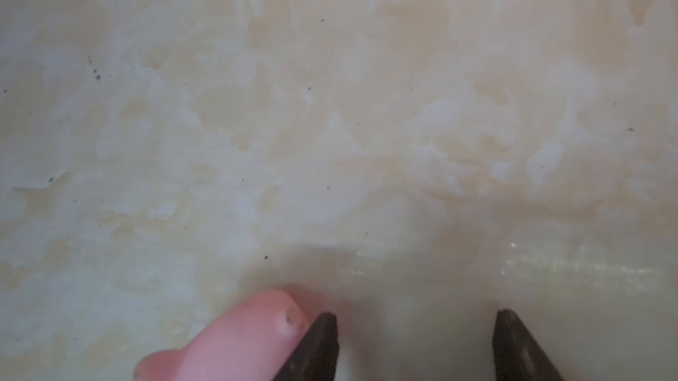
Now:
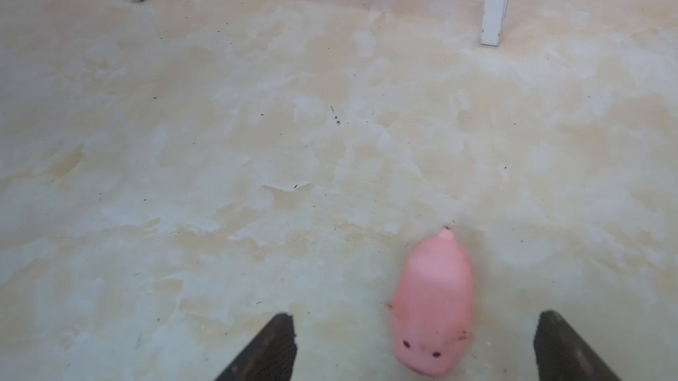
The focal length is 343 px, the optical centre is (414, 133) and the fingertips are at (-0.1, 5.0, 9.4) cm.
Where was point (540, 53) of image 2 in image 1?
out of view
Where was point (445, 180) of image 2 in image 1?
[232, 126]
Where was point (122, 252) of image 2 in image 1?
out of view
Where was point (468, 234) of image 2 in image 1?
[260, 195]
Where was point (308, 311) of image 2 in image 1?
[74, 337]
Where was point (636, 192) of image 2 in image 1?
[481, 82]
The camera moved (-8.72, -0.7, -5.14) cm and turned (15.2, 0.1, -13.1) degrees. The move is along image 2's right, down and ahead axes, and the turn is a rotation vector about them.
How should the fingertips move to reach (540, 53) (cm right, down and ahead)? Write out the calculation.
Same point in image 1: out of view, so can't triangulate
Depth: about 21.8 cm
Right of the camera: about 8.0 cm
Down from the camera: about -4.7 cm
From the fingertips = (right, down, depth) - fingertips = (8.0, -4.7, 21.8) - (-0.1, 5.0, 9.4) = (8.1, -9.7, 12.4) cm
If I closed now, would that point be between the fingertips? no
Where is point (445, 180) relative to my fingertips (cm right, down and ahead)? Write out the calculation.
Same point in image 1: (232, 126)
Lens distortion: small
With the camera's turn undone = (232, 126) rotated by (-15.2, -0.1, 13.1) degrees = (225, 175)
Shift in x = 225 - 445 = -220 px
Pixels from centre = 225 - 414 = -189 px
Depth = (focal length * move right - pixels from centre * move ahead) / shift = (343 * (-8.72) - (-189) * (-5.14)) / (-220) = (-2990.96 - 971.46) / (-220) = -3962.42 / (-220) = 18.0 cm
Right of the camera: about 1.7 cm
Down from the camera: about 2.3 cm
From the fingertips = (right, down, depth) - fingertips = (1.7, 2.3, 18.0) - (-0.1, 5.0, 9.4) = (1.8, -2.7, 8.6) cm
If I closed now, would that point be between the fingertips? no
